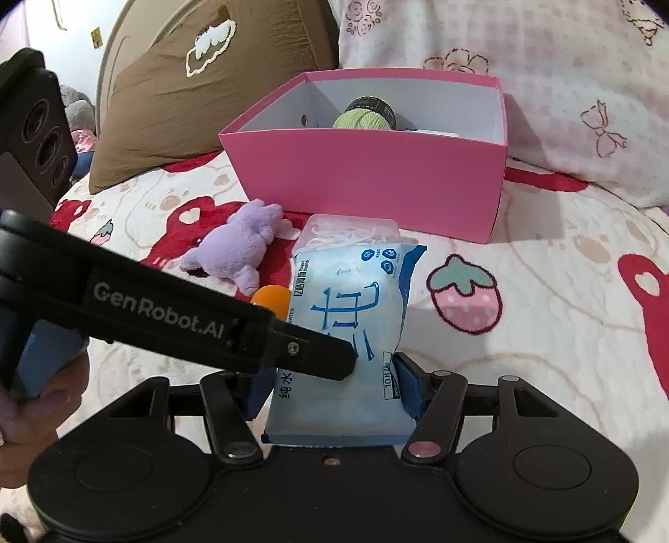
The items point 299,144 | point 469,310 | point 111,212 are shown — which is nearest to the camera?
point 469,310

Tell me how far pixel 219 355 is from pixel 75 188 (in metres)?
0.955

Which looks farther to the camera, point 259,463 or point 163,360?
point 163,360

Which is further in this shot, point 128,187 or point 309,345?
point 128,187

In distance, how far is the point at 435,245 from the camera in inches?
11.31

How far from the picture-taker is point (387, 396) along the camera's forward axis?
11.0cm

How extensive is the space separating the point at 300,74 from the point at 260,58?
88mm

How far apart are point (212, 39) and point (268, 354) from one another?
1.941ft

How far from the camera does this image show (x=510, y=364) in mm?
198

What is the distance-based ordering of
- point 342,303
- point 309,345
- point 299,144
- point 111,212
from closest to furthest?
point 309,345, point 342,303, point 299,144, point 111,212

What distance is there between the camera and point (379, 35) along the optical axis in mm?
331

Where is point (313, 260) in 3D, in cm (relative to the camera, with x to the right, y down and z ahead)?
(-1.0, -1.5, 16.2)

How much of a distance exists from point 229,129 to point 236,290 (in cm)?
18.2

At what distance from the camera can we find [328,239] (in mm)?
288

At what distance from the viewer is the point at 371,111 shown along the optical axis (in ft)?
1.101

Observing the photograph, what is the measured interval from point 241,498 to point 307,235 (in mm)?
264

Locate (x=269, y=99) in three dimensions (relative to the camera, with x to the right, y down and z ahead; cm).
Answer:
(-8.2, -24.7, 34.6)

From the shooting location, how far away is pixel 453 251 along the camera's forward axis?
0.277 m

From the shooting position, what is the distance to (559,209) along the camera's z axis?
27.8 cm

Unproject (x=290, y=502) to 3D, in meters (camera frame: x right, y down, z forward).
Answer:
(-0.007, 0.037, 0.044)

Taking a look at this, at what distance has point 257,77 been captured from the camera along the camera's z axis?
0.409 meters

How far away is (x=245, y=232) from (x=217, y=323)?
0.785 ft

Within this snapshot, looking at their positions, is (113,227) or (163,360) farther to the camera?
(113,227)
